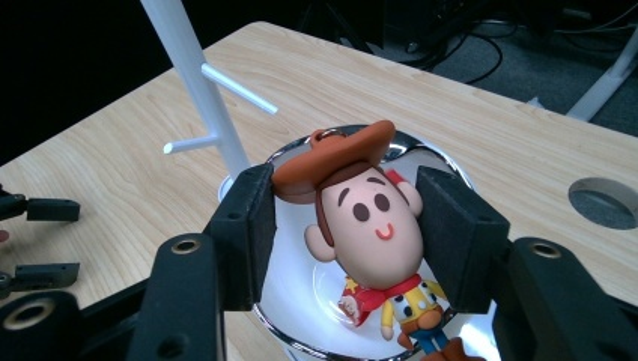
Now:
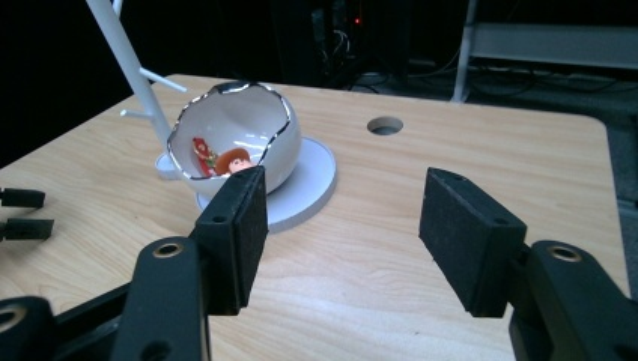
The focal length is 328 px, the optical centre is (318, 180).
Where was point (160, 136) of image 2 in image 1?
[227, 163]
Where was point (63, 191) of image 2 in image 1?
[105, 199]
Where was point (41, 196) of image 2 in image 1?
[75, 208]
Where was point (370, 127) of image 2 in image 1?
[571, 191]
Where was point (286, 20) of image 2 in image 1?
out of view
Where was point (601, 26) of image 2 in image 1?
out of view
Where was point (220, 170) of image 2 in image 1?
hidden
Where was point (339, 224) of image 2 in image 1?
out of view
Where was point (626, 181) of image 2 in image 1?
out of view
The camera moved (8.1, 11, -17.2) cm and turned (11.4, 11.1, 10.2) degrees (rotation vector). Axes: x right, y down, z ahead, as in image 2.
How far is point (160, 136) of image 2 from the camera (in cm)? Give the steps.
Same point in image 1: (227, 163)
Lens distortion: small
Corrected for the turn = (227, 163) rotated by (-11.4, -11.1, -10.2) degrees = (156, 254)
Disparity in y = 254 - 136 = 118 px
Pixels from centre = 254 - 180 = 74 px
Depth = (focal length * move down - pixels from centre * move ahead) / disparity = (328 * 11 - 74 * (-17.2)) / 118 = (3608 - (-1272.8)) / 118 = 4880.8 / 118 = 41.4 cm
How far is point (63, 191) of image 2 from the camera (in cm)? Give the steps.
Same point in image 1: (105, 199)
Lens distortion: small
Corrected for the turn = (105, 199) rotated by (-11.4, -11.1, -10.2) degrees = (1, 328)
Disparity in y = 328 - 191 = 137 px
Pixels from centre = 328 - 180 = 148 px
Depth = (focal length * move down - pixels from centre * move ahead) / disparity = (328 * 11 - 148 * (-17.2)) / 137 = (3608 - (-2545.6)) / 137 = 6153.6 / 137 = 44.9 cm
